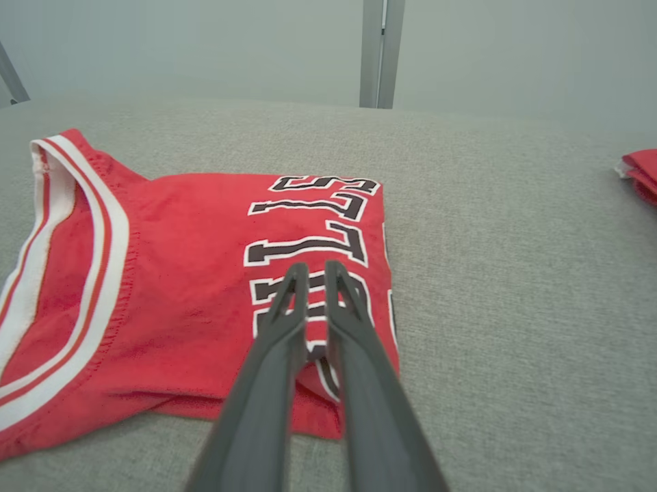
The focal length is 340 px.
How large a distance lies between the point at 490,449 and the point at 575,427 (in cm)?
3.9

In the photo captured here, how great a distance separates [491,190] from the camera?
25.2cm

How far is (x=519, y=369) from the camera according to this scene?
0.160m

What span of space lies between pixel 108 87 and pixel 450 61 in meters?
0.774

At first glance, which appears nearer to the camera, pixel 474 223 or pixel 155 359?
pixel 155 359

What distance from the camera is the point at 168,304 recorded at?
0.476ft

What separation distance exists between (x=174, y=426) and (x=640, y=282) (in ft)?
0.838

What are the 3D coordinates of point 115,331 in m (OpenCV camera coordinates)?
(-0.094, 0.038, 0.140)

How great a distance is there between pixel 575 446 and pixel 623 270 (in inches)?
4.47

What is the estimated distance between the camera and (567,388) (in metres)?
0.155

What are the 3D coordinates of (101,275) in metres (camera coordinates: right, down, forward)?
(-0.104, 0.014, 0.146)

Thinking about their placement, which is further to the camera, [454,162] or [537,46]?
[537,46]

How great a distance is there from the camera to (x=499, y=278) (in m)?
0.195

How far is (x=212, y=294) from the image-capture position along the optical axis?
0.487ft

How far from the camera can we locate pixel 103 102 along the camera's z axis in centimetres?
40.8

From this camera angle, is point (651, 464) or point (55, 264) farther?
point (55, 264)

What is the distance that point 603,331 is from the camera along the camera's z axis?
0.174 m
